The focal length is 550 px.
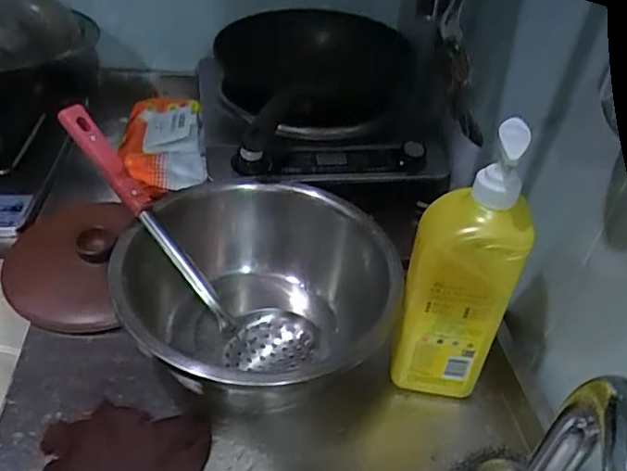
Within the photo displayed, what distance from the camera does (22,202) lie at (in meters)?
0.68

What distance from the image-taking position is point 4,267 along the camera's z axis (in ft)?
1.99

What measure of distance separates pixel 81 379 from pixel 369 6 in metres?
0.84

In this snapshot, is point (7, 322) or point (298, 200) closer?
point (298, 200)

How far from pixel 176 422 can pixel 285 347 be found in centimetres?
13.6

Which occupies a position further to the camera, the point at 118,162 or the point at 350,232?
the point at 350,232

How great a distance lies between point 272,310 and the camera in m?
0.59

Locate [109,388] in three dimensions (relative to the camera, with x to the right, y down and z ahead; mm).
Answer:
(-192, 144, 514)

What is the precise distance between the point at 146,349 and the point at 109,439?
0.09 meters

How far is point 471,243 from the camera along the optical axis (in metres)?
0.43

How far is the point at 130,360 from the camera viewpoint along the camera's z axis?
53.8 cm

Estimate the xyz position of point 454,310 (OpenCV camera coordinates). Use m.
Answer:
(0.123, 0.065, 0.478)

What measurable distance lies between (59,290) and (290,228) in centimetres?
25.8

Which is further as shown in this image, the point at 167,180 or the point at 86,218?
the point at 167,180

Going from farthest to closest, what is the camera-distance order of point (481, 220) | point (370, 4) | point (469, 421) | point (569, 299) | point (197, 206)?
point (370, 4)
point (197, 206)
point (469, 421)
point (569, 299)
point (481, 220)

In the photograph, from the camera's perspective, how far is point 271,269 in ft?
2.13

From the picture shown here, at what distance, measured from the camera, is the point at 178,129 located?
79.2 cm

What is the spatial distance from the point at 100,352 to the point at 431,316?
327 millimetres

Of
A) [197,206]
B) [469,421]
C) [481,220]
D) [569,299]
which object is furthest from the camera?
[197,206]

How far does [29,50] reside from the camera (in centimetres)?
64.9

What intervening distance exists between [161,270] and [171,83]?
66.7 centimetres

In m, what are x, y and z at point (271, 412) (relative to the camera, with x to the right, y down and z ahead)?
(-0.040, 0.170, 0.527)

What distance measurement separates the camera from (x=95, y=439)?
46.6 cm
